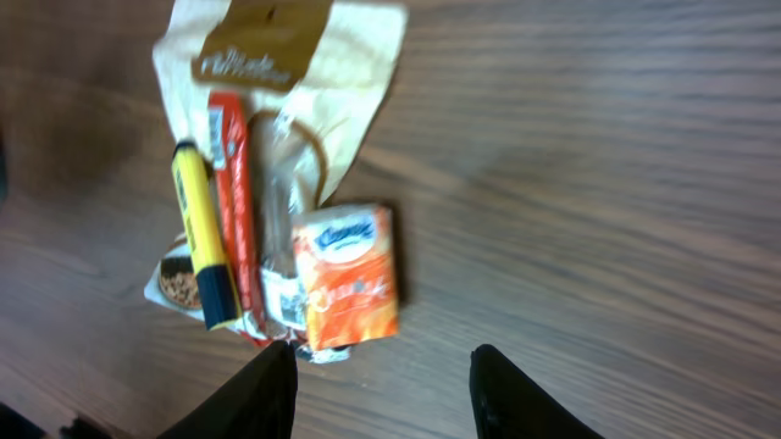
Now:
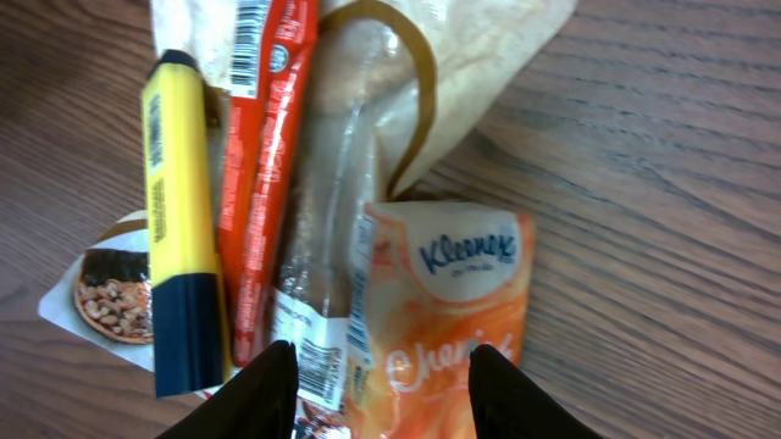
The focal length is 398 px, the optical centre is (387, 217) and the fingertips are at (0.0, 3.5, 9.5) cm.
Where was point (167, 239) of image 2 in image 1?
[198, 249]
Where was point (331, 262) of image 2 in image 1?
[285, 249]
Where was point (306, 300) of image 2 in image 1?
[276, 271]
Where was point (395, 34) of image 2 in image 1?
[286, 123]
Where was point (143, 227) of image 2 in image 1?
[186, 243]
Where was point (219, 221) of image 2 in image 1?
[223, 235]
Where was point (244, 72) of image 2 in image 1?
[218, 155]
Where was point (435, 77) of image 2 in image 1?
[318, 138]
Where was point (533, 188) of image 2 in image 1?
[398, 188]
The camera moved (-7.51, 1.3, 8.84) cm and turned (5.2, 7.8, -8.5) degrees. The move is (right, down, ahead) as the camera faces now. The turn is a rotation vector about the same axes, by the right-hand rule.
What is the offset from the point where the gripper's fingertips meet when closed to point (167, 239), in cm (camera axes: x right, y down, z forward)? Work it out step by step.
Same point in image 1: (198, 249)
Lens distortion: small
With the camera's turn undone = (198, 249) rotated by (-5.2, -7.8, 8.5) degrees = (119, 254)
Shift in x = 119 - 167 = -48 px
Pixels from centre = 119 - 387 = -268 px
Depth = (focal length * move right - pixels from centre * move ahead) / shift = (398 * (-7.51) - (-268) * 8.84) / (-48) = (-2988.98 - (-2369.12)) / (-48) = -619.86 / (-48) = 12.9 cm
Right of the camera = (x - centre x) * depth / focal length = (167 - 387) * 12.9 / 398 = -7.1 cm
Down from the camera = (y - centre y) * depth / focal length = (239 - 217) * 12.9 / 398 = 0.7 cm
Offset = (right, down, depth) - fingertips = (-7.1, 0.7, 12.9) - (0.0, 3.5, 9.5) = (-7.1, -2.8, 3.4) cm
Between the fingers? no
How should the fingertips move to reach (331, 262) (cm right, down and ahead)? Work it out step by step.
Same point in image 1: (285, 249)
Lens distortion: small
With the camera's turn undone = (285, 249) rotated by (-5.2, -7.8, 8.5) degrees = (217, 267)
Shift in x = 217 - 331 = -114 px
Pixels from centre = 217 - 387 = -170 px
Depth = (focal length * move right - pixels from centre * move ahead) / shift = (398 * (-7.51) - (-170) * 8.84) / (-114) = (-2988.98 - (-1502.8)) / (-114) = -1486.18 / (-114) = 13.0 cm
Right of the camera = (x - centre x) * depth / focal length = (331 - 387) * 13.0 / 398 = -1.8 cm
Down from the camera = (y - centre y) * depth / focal length = (262 - 217) * 13.0 / 398 = 1.5 cm
Offset = (right, down, depth) - fingertips = (-1.8, 1.5, 13.0) - (0.0, 3.5, 9.5) = (-1.8, -2.0, 3.5) cm
Between the fingers? no
